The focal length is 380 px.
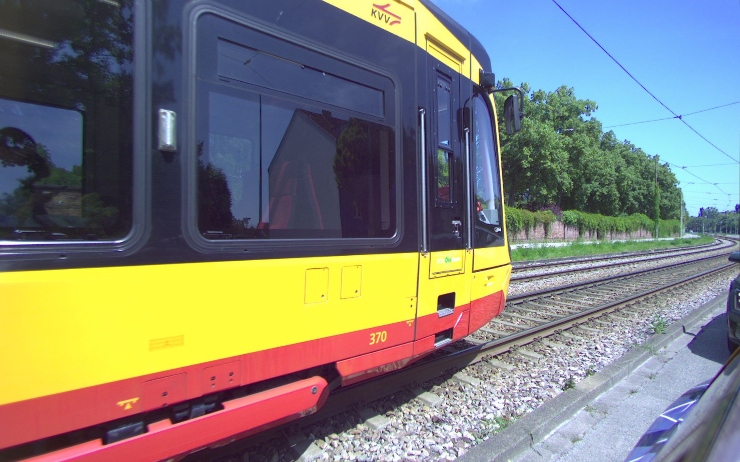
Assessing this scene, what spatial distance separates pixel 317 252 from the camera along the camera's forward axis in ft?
7.60

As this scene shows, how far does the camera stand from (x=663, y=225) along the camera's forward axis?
64024mm

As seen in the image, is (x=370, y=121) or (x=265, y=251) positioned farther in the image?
(x=370, y=121)

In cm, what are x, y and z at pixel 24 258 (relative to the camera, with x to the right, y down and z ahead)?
(-133, 12, 149)

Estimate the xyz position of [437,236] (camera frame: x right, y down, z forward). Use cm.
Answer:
(62, 8, 328)

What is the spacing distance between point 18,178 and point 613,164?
6138cm

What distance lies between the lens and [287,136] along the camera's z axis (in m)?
4.96

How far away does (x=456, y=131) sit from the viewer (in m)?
3.57

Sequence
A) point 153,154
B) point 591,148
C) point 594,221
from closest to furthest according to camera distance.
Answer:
point 153,154
point 594,221
point 591,148

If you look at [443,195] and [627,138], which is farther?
[627,138]

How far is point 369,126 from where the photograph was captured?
275cm

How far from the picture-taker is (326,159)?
11.4ft

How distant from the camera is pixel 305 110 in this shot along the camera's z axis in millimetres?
2395

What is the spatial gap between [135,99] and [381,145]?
1.51 meters

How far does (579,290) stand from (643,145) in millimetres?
76853

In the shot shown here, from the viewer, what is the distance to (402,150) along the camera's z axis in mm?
2924

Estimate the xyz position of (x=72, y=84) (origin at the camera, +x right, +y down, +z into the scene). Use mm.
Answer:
(-1267, -592, 1657)

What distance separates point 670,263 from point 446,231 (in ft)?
63.5

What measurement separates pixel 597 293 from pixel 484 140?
7.17 metres

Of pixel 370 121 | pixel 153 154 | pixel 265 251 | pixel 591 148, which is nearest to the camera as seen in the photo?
pixel 265 251

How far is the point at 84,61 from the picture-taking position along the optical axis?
1.63 m

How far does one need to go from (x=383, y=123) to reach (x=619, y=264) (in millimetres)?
17327
